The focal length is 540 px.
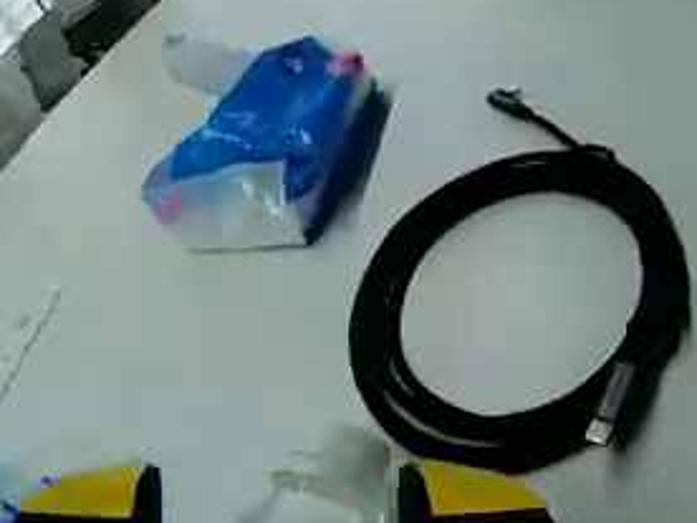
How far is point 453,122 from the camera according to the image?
0.289 metres

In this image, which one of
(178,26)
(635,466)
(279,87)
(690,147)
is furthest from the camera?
(178,26)

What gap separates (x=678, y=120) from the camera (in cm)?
21.0

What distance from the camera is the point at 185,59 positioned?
303mm

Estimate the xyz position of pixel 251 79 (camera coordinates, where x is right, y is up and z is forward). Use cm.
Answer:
(-5.6, 10.7, 29.8)

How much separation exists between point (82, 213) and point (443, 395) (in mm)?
421

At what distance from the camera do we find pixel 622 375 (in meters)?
0.141

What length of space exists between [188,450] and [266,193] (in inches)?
5.37

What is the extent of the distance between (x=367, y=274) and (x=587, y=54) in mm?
185

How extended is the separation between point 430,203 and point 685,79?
0.498 feet

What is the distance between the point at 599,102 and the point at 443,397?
0.550 ft

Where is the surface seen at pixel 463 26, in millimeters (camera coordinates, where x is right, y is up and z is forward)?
(86, 167, 354)

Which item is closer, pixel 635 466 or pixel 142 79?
pixel 635 466

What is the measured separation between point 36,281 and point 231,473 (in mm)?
328

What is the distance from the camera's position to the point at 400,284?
228 millimetres

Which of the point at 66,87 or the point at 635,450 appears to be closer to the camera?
the point at 635,450

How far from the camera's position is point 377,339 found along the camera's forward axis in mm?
209

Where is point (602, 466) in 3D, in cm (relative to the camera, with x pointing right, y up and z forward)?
(8.0, -6.4, 14.5)

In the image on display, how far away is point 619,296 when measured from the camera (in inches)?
6.95

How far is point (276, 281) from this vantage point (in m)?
0.276

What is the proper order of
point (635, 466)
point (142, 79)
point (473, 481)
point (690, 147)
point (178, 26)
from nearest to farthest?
point (473, 481)
point (635, 466)
point (690, 147)
point (142, 79)
point (178, 26)

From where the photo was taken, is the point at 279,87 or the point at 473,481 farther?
the point at 279,87

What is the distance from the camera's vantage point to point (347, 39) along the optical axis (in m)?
0.433
